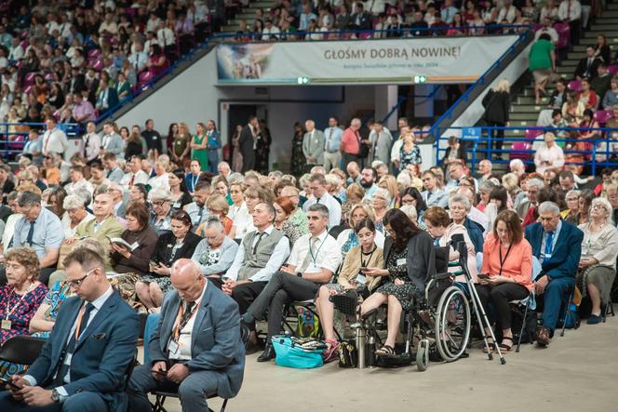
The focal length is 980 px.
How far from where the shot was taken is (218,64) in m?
21.8

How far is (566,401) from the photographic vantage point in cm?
678

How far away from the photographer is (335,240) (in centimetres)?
854

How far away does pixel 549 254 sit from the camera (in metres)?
8.87

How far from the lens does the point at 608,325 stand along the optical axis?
9297mm

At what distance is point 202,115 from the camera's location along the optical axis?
72.4 feet

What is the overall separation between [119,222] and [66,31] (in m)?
16.3

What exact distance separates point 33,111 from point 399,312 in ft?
52.4

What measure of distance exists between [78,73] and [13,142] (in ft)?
8.86

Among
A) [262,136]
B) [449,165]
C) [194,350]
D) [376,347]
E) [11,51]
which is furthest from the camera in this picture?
[11,51]

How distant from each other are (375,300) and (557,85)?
10.6 meters

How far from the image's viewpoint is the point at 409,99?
2309cm

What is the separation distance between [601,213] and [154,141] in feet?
40.7

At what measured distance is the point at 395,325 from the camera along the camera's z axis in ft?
25.1

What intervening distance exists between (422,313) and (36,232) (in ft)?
12.7

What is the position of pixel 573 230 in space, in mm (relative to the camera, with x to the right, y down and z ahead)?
(2371, 217, 8789)

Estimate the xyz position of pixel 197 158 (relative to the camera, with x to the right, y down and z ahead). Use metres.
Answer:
(-2.20, -0.94, 19.45)

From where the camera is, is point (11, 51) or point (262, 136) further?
point (11, 51)

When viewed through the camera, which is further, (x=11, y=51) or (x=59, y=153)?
(x=11, y=51)

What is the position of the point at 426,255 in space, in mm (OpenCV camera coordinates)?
(933, 391, 7781)

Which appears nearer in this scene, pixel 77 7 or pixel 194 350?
pixel 194 350

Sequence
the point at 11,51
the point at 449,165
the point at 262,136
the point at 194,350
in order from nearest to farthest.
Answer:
the point at 194,350
the point at 449,165
the point at 262,136
the point at 11,51

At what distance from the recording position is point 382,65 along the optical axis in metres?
19.7
